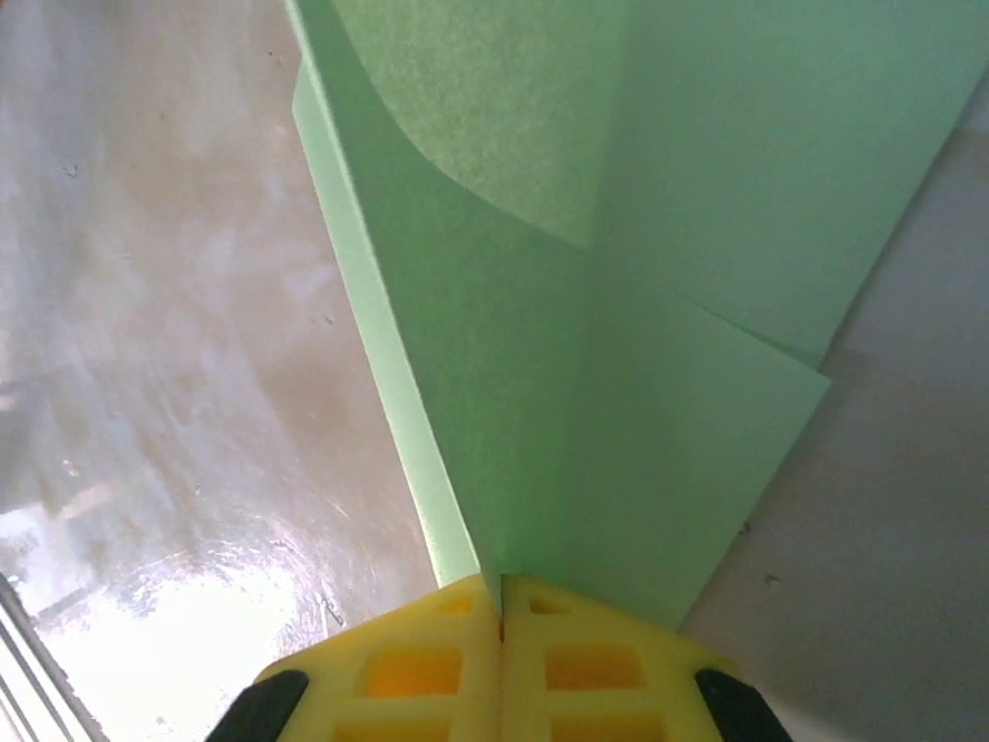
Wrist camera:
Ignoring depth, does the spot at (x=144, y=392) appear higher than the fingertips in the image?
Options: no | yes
yes
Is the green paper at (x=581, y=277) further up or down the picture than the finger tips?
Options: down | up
up
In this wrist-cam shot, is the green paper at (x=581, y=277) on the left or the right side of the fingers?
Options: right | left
right
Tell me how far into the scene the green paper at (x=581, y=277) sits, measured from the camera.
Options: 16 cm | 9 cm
9 cm
